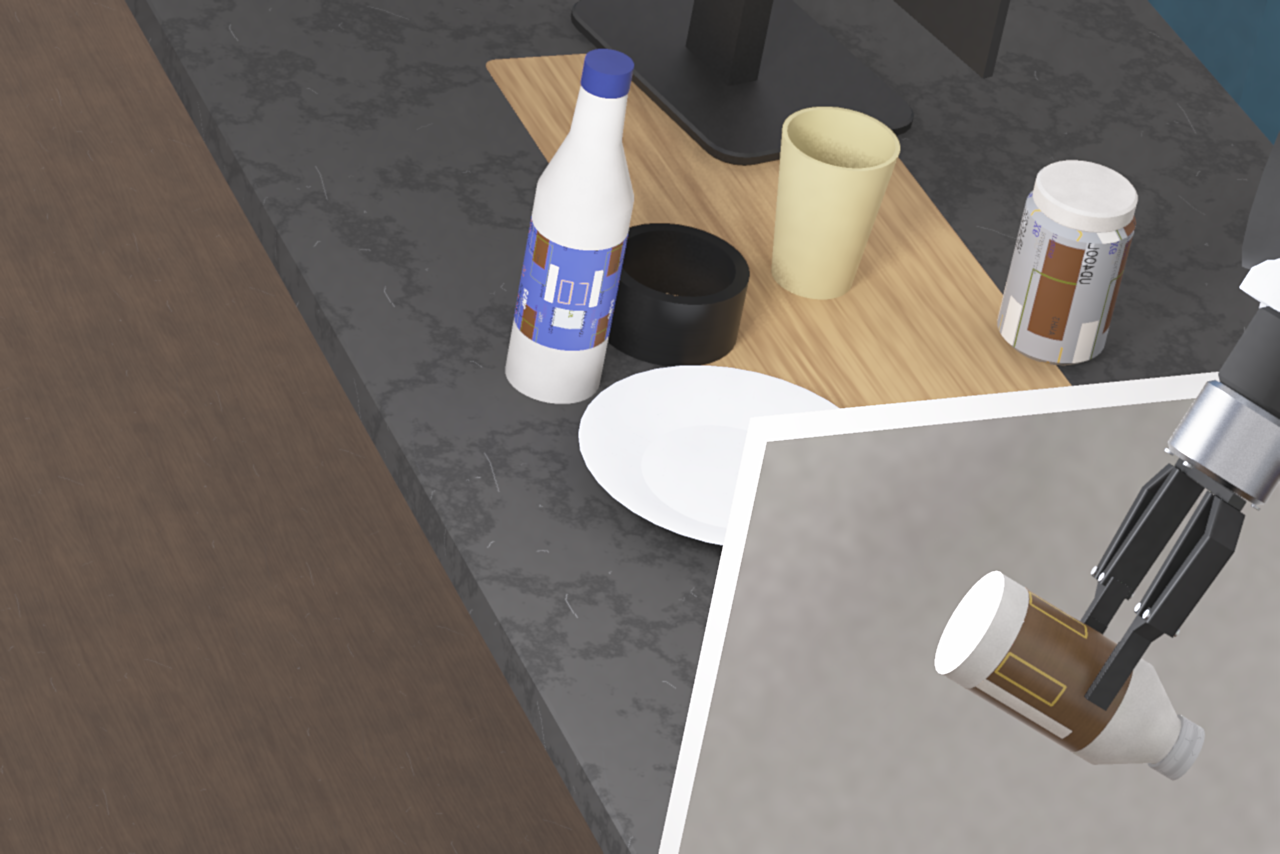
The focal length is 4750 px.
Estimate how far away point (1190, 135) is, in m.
3.367
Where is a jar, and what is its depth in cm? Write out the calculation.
Pixel: (1068, 263)
Endpoints: (1043, 362), (1093, 163)
Size in the image = sqrt((1093 - 1043)**2 + (362 - 163)**2) = 205 px
Physical size ~ 13.3 cm
Distance from the camera = focal length * physical size / size in the image = 4750 * 13.3 / 205 = 308.2 cm
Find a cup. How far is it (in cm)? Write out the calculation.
Pixel: (828, 197)
Endpoints: (828, 298), (843, 109)
Size in the image = sqrt((843 - 828)**2 + (298 - 109)**2) = 190 px
Physical size ~ 12.4 cm
Distance from the camera = focal length * physical size / size in the image = 4750 * 12.4 / 190 = 310.0 cm
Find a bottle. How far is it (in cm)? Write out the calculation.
Pixel: (1056, 676)
Endpoints: (954, 613), (1196, 758)
Size in the image = sqrt((1196 - 954)**2 + (758 - 613)**2) = 282 px
Physical size ~ 13.9 cm
Distance from the camera = focal length * physical size / size in the image = 4750 * 13.9 / 282 = 234.1 cm
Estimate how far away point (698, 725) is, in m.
2.493
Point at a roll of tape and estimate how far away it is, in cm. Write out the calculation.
Pixel: (696, 305)
Endpoints: (618, 285), (742, 308)
Size in the image = sqrt((742 - 618)**2 + (308 - 285)**2) = 126 px
Physical size ~ 8.1 cm
Distance from the camera = focal length * physical size / size in the image = 4750 * 8.1 / 126 = 305.4 cm
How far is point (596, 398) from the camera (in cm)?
294.0
